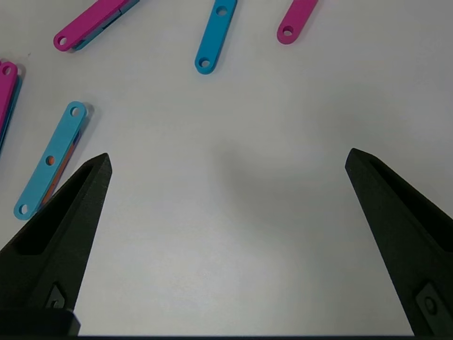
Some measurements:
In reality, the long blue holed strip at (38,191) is 0.9 inches wide.
